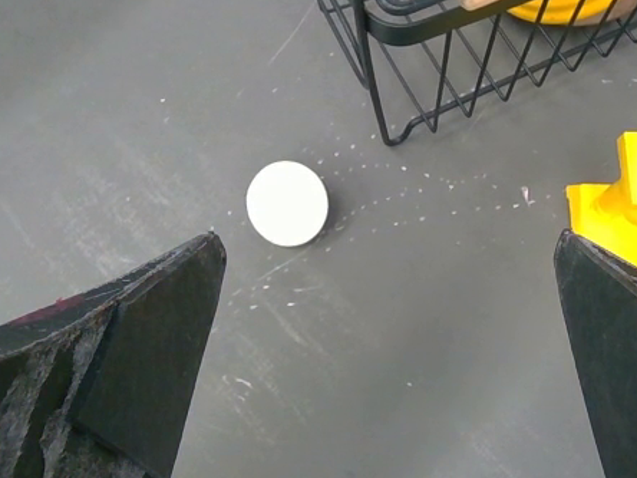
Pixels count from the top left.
The white disc at (286, 195) has a width of 52 mm.
Between the white disc at (286, 195) and the rack at (413, 3), the distance is 190 mm.
